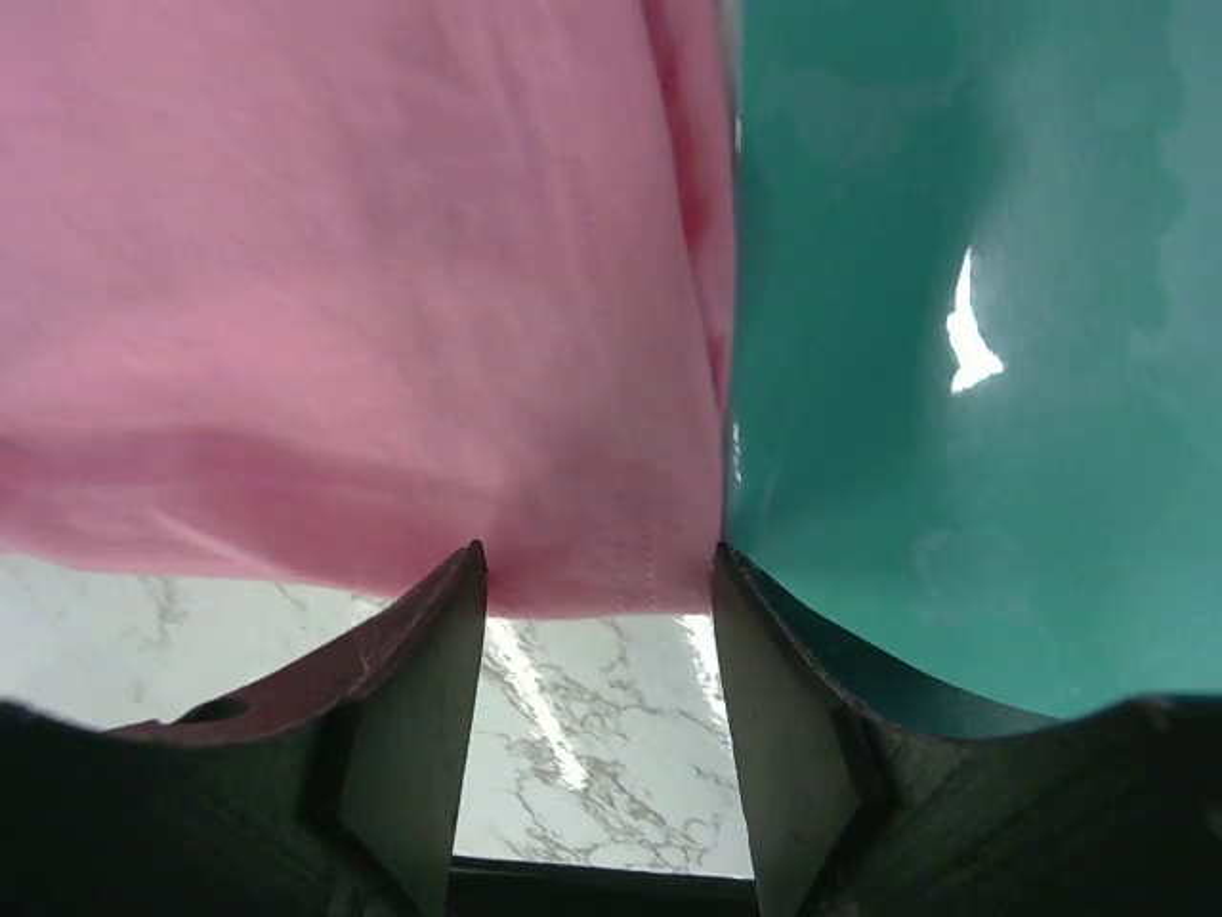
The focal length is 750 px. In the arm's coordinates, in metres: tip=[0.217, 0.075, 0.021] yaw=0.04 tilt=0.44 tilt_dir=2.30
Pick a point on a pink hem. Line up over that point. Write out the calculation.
Pink hem: at (573, 574)
Spot straight below the gripper: (610, 538)
Offset right in the image ≈ -0.008 m
Offset up in the image ≈ -0.011 m
Image right, in the arm's axes = (cos(yaw), sin(yaw)) = (cos(0.04), sin(0.04)) = (0.999, 0.040)
Image up, in the arm's axes = (-sin(yaw), cos(yaw)) = (-0.040, 0.999)
Move = offset right * image right + offset up * image up = -0.008 * (0.999, 0.040) + (-0.011) * (-0.040, 0.999) = (-0.008, -0.011) m
Target = tip + move = (0.217, 0.075) + (-0.008, -0.011) = (0.209, 0.064) m
Length of the move = sqrt((-0.008)^2 + (-0.011)^2) = 0.014 m
Lined up already (within 0.02 m)? 0.014 < 0.02, so yes
